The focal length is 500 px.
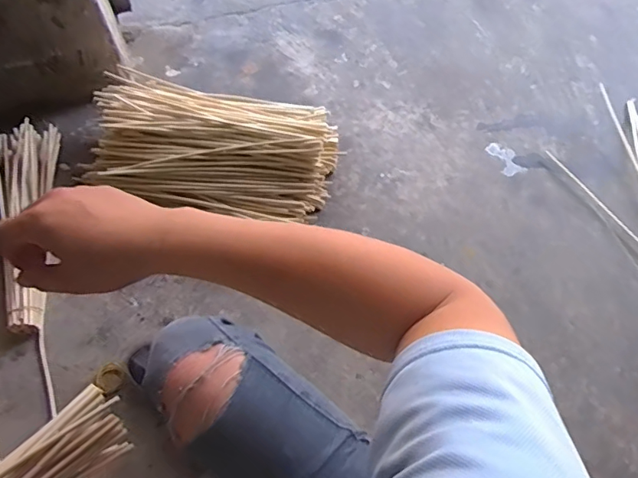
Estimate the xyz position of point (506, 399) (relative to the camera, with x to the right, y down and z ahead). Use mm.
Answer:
(93, 80, 244)

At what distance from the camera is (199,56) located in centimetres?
135.8

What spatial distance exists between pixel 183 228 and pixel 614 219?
106.9 cm

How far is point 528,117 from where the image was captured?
4.167 ft

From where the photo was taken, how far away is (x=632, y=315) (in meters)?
0.995

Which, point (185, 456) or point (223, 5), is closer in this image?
point (185, 456)

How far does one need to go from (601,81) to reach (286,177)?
89.4 cm

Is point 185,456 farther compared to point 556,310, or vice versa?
point 556,310

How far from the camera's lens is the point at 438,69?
1336 millimetres

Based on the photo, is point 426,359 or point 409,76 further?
point 409,76

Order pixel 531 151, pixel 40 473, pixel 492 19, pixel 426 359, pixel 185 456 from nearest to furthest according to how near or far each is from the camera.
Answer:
pixel 426 359 < pixel 40 473 < pixel 185 456 < pixel 531 151 < pixel 492 19

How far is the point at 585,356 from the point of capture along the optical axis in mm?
974

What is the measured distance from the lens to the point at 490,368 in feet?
0.891

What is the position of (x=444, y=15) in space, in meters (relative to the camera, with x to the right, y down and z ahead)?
(0.357, -0.631, 1.419)

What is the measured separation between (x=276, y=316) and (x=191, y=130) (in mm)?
426

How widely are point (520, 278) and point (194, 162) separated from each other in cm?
71.4

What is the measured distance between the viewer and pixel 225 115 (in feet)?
3.588

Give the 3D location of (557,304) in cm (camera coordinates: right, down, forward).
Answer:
(49.0, 13.6, 101.1)

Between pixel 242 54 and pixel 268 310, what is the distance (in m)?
0.741

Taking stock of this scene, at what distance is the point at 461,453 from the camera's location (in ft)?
0.693

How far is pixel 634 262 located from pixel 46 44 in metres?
1.356

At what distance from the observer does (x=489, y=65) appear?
4.415 feet

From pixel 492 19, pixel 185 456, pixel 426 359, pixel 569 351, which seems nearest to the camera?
pixel 426 359
